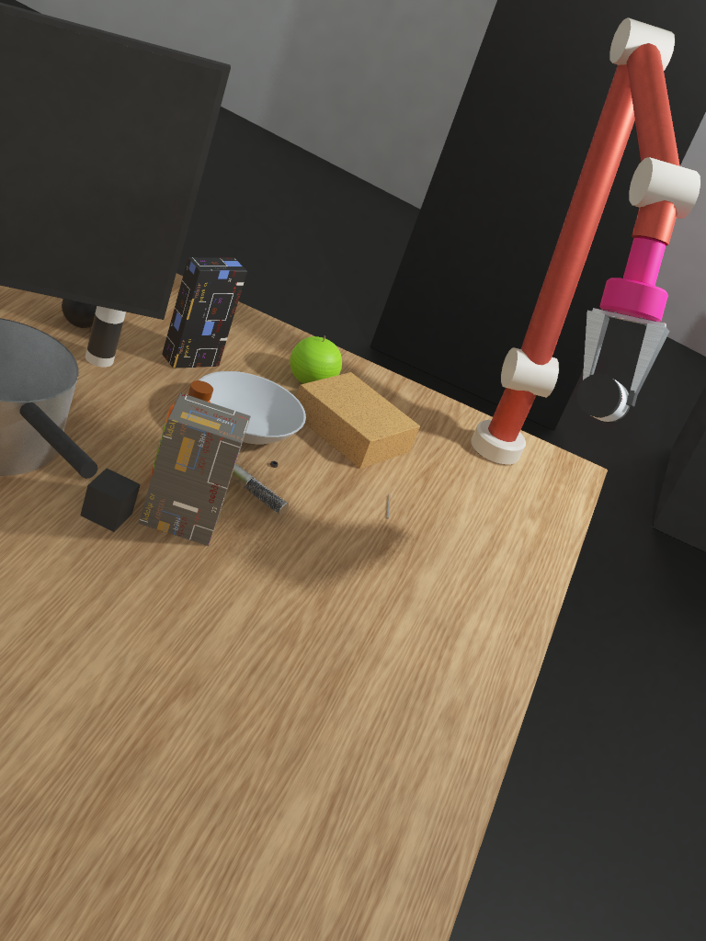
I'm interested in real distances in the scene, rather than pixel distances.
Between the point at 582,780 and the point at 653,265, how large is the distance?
48.70 inches

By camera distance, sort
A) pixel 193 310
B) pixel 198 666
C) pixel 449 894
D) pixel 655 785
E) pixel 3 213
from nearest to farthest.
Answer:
pixel 449 894
pixel 198 666
pixel 3 213
pixel 193 310
pixel 655 785

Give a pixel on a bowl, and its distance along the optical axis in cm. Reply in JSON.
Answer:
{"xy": [259, 402], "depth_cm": 195.9}

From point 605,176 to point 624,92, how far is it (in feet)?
0.393

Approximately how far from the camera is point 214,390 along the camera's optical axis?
193.2cm

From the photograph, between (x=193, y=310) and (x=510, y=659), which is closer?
(x=510, y=659)

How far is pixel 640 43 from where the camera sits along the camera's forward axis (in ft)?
5.976

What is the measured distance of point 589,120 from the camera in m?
3.302

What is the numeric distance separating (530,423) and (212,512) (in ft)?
7.216

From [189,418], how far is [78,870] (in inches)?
22.72

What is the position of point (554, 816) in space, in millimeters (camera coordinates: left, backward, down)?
(-380, -2451, 652)

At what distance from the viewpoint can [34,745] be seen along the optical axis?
1.309m

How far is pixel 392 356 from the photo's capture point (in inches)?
148.43

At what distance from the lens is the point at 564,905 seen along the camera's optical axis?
89.72 inches

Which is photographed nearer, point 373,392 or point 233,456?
point 233,456

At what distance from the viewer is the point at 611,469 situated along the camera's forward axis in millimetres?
3641

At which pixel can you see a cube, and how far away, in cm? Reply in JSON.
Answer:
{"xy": [109, 500], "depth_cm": 160.4}

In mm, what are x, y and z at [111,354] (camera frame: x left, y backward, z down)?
(357, -1925, -172)

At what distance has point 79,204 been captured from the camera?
1738 millimetres
